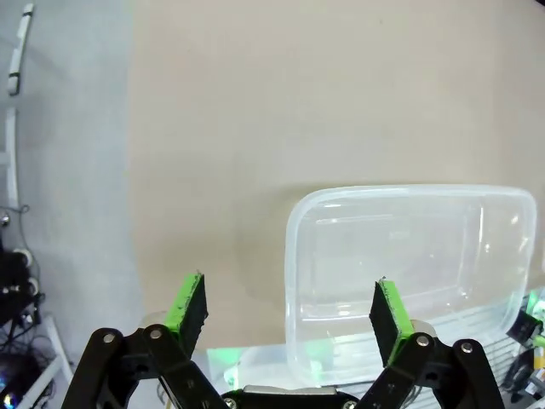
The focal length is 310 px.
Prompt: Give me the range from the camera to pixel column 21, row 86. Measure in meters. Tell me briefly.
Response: Pixel column 21, row 86 sits 1.051 meters from the camera.

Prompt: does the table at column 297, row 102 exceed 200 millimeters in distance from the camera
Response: yep

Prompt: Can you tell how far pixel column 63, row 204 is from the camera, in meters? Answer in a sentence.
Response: Looking through the camera, pixel column 63, row 204 is about 1.175 meters away.

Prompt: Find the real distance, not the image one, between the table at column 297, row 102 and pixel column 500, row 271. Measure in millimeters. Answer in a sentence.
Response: The table at column 297, row 102 and pixel column 500, row 271 sit about 436 millimeters from each other.

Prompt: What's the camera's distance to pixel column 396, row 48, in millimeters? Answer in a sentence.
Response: The range from the camera to pixel column 396, row 48 is 347 millimeters.

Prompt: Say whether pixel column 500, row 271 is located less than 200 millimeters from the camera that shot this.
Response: nope

